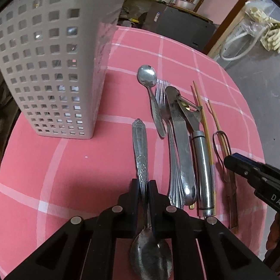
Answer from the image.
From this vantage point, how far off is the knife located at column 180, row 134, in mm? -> It's roughly 152mm from the lens.
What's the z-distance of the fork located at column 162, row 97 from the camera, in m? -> Its depth is about 0.178m.
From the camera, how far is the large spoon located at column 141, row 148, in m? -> I'd say 0.132m.
